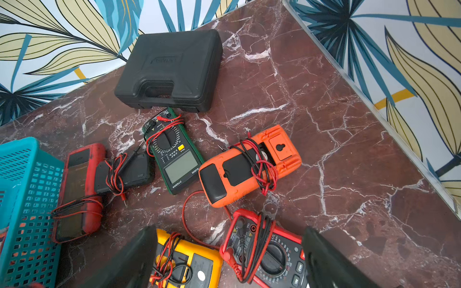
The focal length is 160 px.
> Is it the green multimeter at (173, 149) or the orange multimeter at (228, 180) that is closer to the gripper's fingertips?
the orange multimeter
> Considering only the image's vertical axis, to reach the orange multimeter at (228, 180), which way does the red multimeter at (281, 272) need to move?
up
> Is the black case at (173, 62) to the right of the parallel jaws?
no
